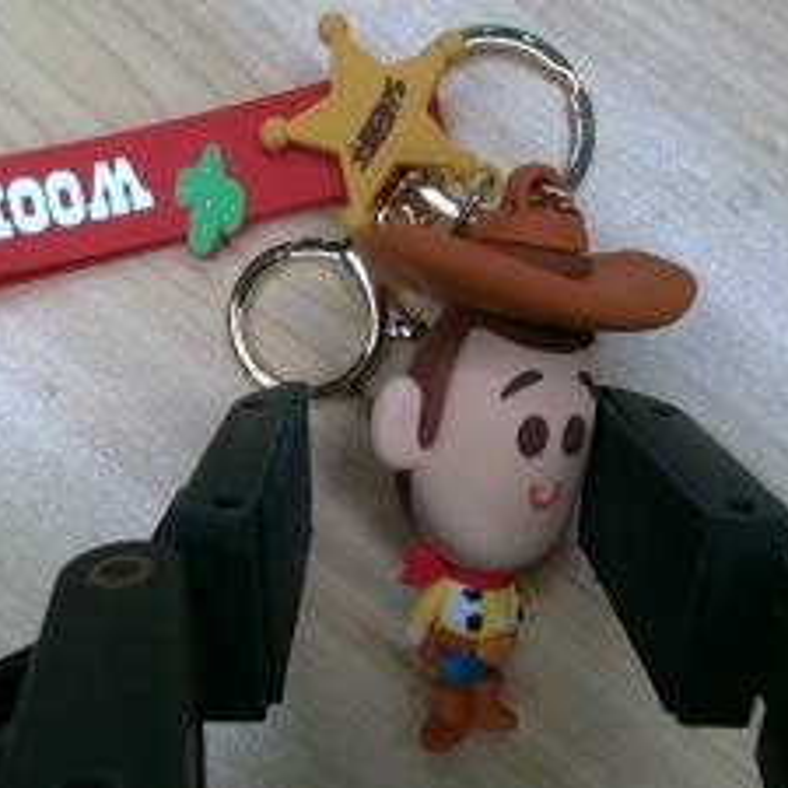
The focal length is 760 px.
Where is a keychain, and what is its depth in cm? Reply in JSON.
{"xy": [485, 415], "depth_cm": 8.6}
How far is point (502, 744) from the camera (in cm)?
11.5
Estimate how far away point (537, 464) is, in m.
0.09
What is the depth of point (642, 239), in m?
0.11
